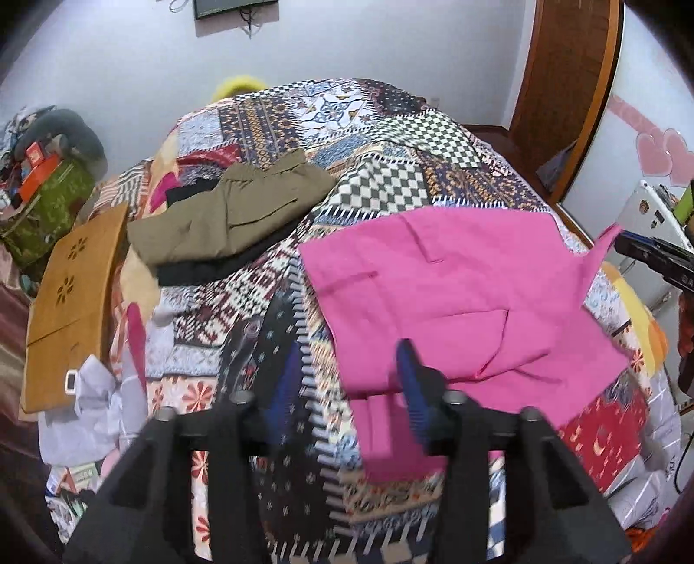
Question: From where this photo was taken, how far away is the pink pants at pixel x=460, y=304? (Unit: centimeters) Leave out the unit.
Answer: 18.8

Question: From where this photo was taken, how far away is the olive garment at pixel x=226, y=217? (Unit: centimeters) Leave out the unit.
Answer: 38.9

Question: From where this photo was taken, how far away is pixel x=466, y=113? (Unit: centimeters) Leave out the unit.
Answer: 168.4

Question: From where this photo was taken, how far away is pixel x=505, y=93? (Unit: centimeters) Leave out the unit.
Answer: 157.9

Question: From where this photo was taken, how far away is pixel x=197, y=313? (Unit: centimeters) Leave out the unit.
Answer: 30.5

